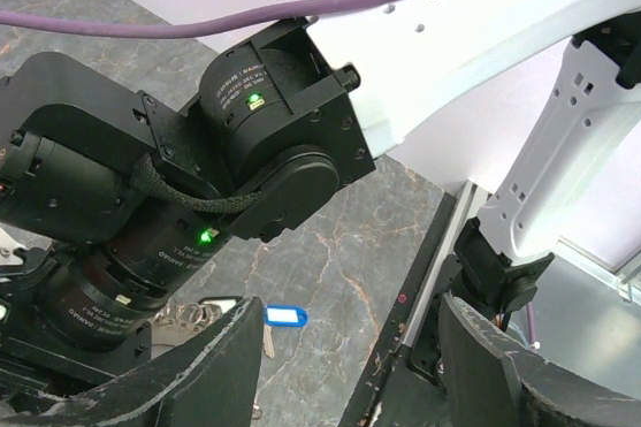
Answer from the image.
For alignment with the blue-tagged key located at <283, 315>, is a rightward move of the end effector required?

No

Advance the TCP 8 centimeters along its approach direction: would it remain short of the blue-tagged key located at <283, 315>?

Yes

